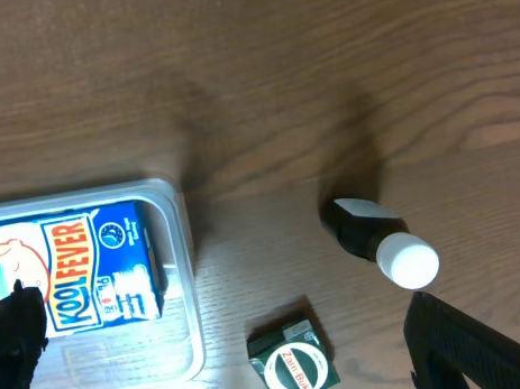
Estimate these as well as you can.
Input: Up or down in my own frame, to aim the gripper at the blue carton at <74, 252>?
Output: down
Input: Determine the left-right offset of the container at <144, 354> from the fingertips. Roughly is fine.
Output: left by 77 mm
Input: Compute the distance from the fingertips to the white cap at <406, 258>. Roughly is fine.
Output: ~156 mm
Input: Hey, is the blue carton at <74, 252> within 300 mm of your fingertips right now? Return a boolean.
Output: true
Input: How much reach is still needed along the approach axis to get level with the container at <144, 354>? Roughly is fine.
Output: ~173 mm
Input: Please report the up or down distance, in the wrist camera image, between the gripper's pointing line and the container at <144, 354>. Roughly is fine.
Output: down by 216 mm
